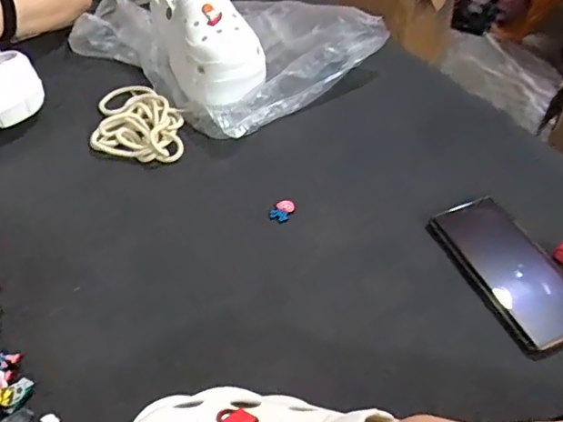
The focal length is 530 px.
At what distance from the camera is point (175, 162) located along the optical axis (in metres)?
0.612

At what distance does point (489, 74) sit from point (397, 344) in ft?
5.867

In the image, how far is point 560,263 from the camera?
483 millimetres

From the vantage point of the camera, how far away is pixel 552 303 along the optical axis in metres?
0.464

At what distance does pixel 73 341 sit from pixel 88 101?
1.199 feet

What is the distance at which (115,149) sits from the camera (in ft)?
2.070

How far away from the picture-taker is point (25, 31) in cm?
73.0

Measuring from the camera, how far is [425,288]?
491 millimetres

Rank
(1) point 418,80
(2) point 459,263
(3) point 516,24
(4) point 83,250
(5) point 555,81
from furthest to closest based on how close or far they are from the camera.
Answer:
(3) point 516,24 > (5) point 555,81 > (1) point 418,80 > (4) point 83,250 > (2) point 459,263

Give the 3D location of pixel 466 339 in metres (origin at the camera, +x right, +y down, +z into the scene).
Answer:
(0.159, 0.111, 0.453)

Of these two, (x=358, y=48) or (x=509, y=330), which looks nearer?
(x=509, y=330)

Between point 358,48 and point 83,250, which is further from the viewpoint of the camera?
point 358,48

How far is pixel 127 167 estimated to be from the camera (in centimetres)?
61.7

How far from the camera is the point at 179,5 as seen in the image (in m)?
0.673

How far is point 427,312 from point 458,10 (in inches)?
87.97

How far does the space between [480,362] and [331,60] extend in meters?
0.390

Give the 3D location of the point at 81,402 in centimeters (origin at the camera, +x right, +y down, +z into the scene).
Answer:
(-16.2, 15.5, 42.7)

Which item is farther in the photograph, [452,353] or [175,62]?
[175,62]

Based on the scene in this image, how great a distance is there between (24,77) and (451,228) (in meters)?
0.548

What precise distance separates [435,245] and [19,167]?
493 millimetres

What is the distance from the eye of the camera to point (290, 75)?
2.117 ft

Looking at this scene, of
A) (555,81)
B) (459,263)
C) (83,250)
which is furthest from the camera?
(555,81)

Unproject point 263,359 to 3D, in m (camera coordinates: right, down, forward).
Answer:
(-0.015, 0.125, 0.443)
